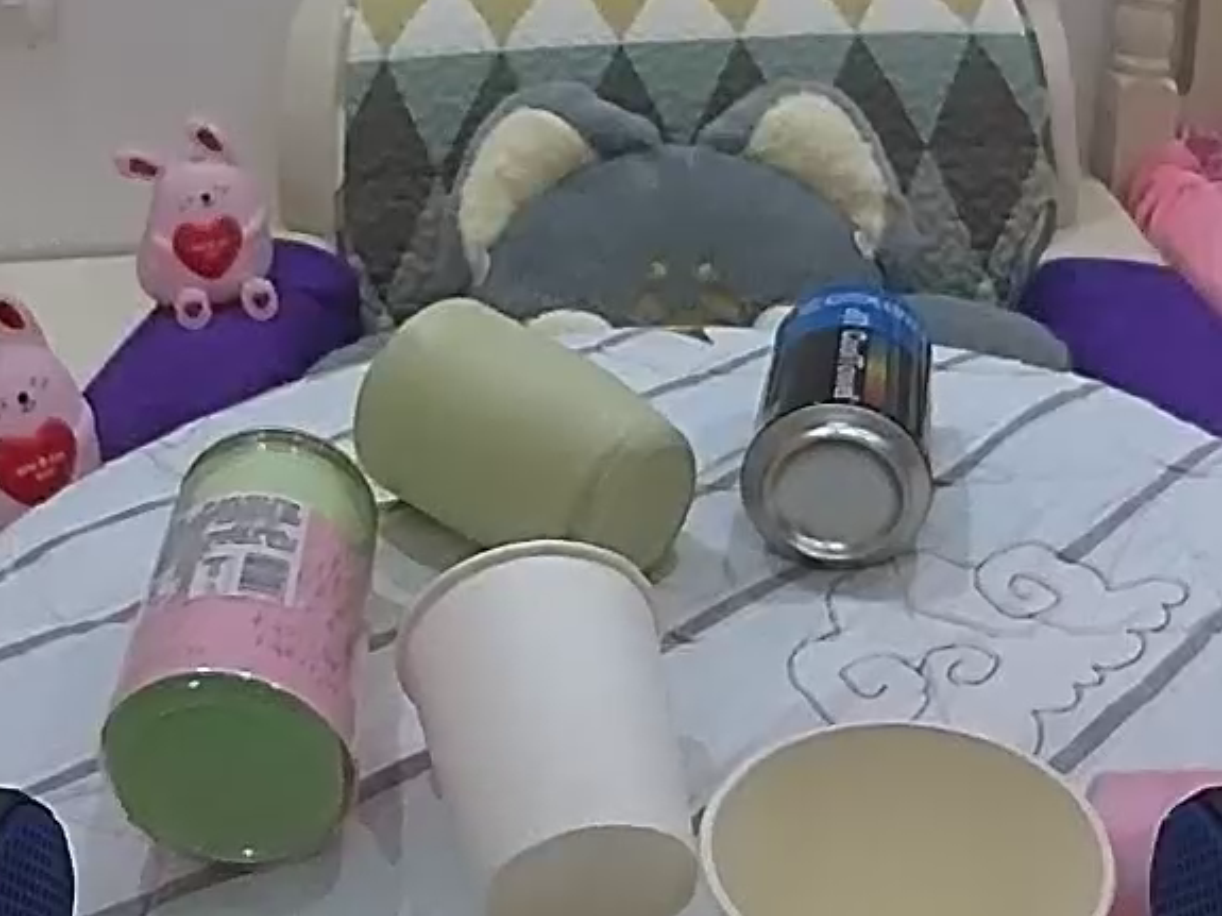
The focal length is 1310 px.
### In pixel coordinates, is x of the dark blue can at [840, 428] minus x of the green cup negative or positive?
Positive

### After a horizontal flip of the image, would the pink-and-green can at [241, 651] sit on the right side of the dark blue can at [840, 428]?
Yes

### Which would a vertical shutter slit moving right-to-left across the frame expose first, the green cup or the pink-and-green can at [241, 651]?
The green cup

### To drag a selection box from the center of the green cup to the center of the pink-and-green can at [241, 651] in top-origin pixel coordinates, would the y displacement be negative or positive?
Positive

